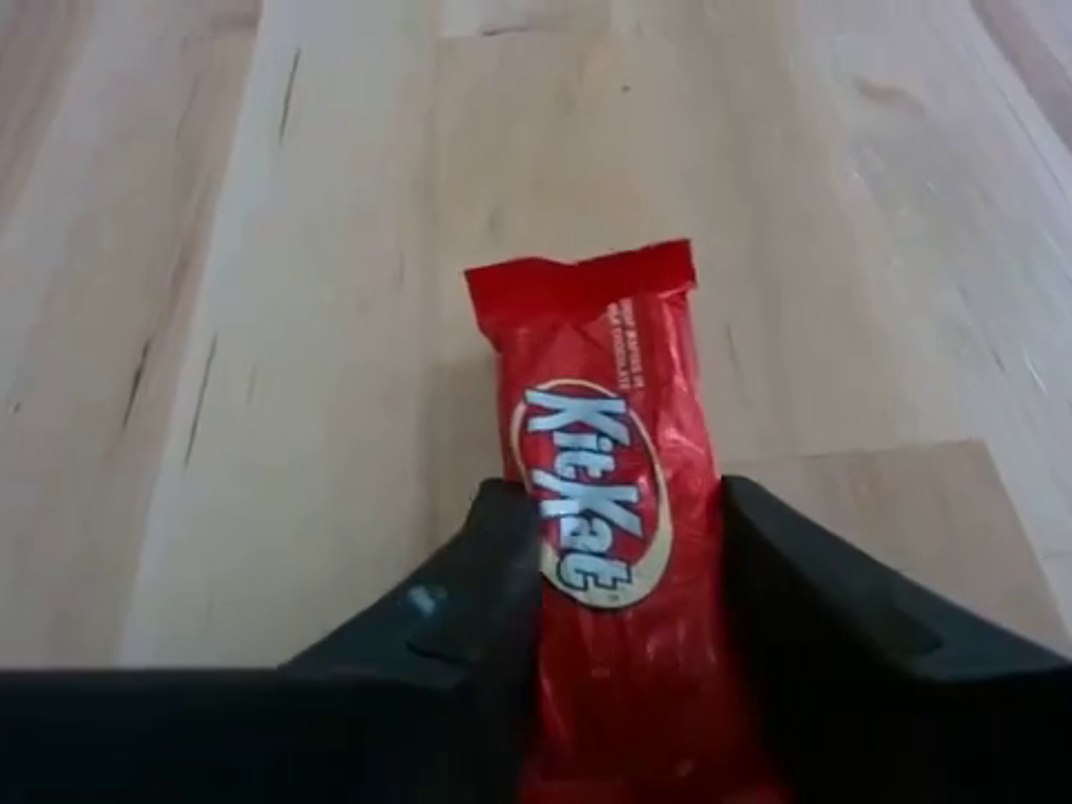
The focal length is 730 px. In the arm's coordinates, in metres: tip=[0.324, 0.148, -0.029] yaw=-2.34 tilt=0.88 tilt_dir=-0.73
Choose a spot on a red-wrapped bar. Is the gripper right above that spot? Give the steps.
Red-wrapped bar: at (601, 503)
Where the gripper would land: (644, 520)
Gap right in the picture ≈ -0.006 m
Gap up in the picture ≈ -0.008 m, ignoring height (the point only appears above the landing spot because of the viewpoint)
Picture right, in the arm's axes = (cos(yaw), sin(yaw)) = (cos(-2.34), sin(-2.34)) = (-0.696, -0.718)
Picture up, in the arm's axes = (-sin(yaw), cos(yaw)) = (0.718, -0.696)
Move = gap right · picture right + gap up · picture up = -0.006 · (-0.696, -0.718) + (-0.008) · (0.718, -0.696) = (-0.002, 0.010) m
Target = tip + move = (0.324, 0.148) + (-0.002, 0.010) = (0.322, 0.158) m
Distance to move = √((-0.002)² + 0.010²) = 0.010 m
Lined up (within 0.02 m)? 0.010 < 0.02, so yes
